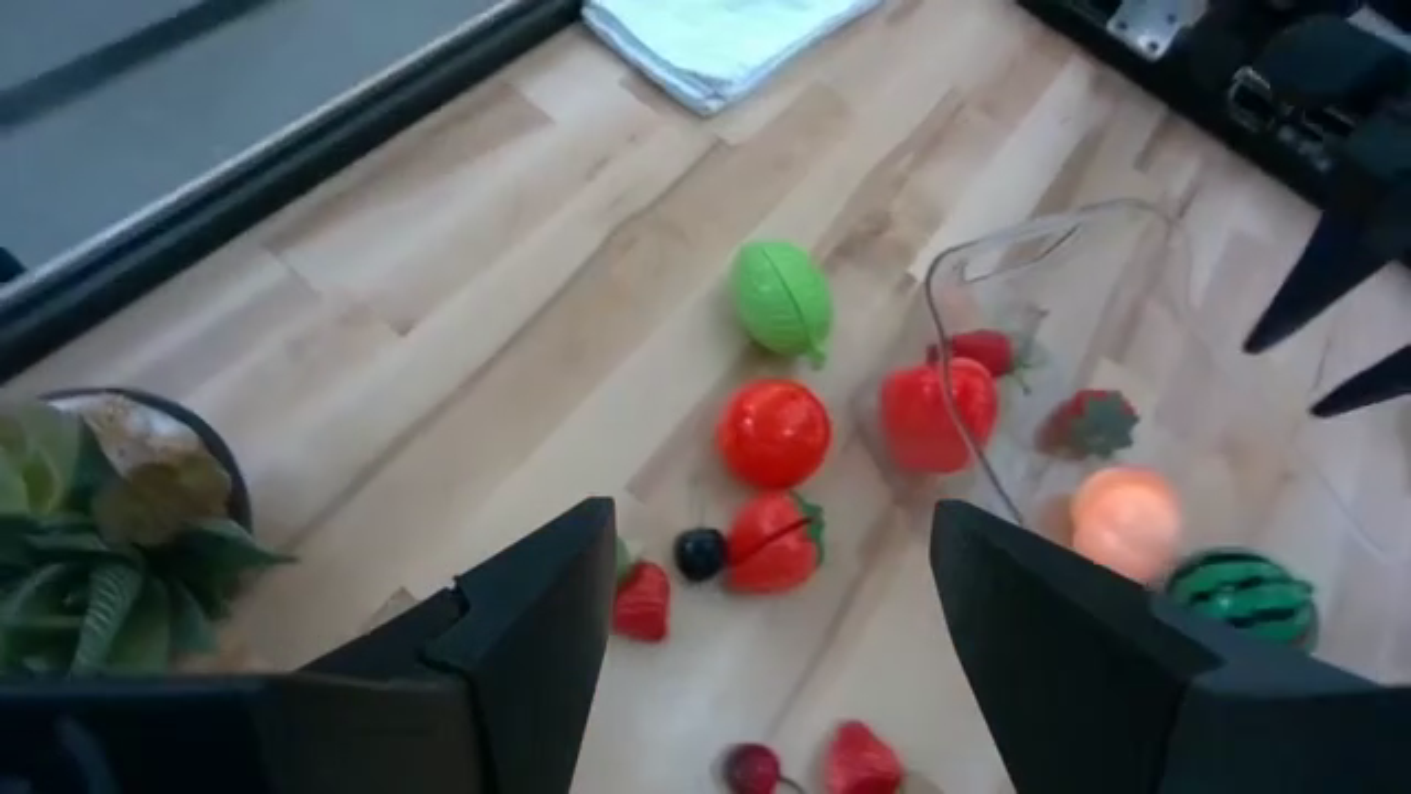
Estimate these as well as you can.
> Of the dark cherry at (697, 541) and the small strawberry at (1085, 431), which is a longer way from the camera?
small strawberry
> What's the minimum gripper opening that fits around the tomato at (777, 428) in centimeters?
5.3
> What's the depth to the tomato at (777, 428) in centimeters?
33.0
